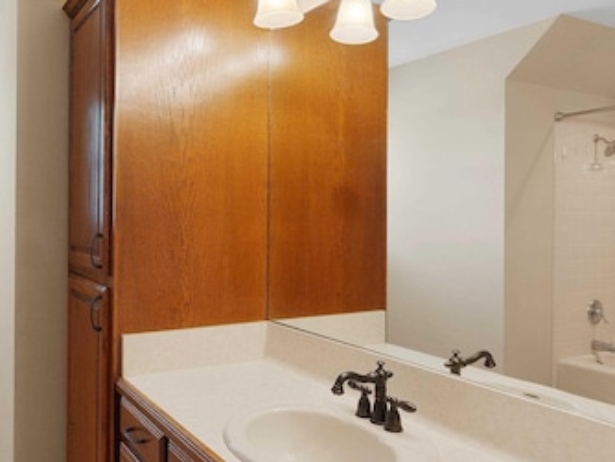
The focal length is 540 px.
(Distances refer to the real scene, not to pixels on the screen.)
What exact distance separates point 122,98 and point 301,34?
677mm

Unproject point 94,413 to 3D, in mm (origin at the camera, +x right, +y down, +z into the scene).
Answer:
(-735, 625, 1818)

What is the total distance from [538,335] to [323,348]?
2.27 feet

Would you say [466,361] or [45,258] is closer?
[466,361]

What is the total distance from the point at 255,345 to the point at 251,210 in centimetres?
48

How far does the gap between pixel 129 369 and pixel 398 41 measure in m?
1.29

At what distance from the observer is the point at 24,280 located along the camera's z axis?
7.01 ft

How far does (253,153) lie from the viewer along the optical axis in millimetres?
1939

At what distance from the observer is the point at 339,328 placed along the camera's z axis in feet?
5.79

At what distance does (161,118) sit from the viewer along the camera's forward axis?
1745mm

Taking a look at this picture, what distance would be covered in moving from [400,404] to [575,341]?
1.36 feet

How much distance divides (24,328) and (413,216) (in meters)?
1.63

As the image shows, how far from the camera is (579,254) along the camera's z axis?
1.16 meters

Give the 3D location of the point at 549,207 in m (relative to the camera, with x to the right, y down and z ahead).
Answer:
(0.50, -0.05, 1.22)

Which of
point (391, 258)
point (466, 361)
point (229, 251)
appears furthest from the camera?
point (229, 251)

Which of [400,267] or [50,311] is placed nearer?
[400,267]

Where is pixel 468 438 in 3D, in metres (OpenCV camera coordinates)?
(0.35, 0.46, 1.29)

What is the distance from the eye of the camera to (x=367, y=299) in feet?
5.54

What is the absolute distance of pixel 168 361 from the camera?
5.86 ft

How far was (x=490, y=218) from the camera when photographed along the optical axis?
135 centimetres

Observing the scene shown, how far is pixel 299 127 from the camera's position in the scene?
6.31 feet

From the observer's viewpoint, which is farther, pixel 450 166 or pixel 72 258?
pixel 72 258

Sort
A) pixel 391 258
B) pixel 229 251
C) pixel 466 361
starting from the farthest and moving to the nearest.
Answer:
pixel 229 251 > pixel 391 258 > pixel 466 361
